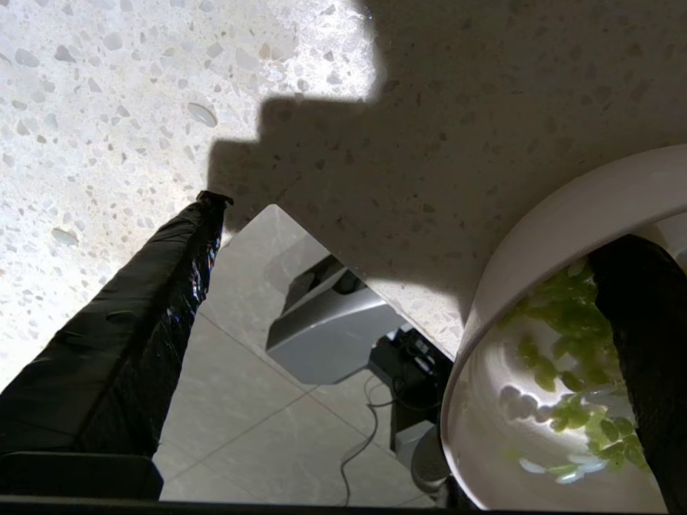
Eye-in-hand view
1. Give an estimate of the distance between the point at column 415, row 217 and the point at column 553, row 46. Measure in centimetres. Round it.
5 cm
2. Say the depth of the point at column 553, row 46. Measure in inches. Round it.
4 in
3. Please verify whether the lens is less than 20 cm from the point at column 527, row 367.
yes
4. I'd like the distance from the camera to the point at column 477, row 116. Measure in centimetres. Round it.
12 cm
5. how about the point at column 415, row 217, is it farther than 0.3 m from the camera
no
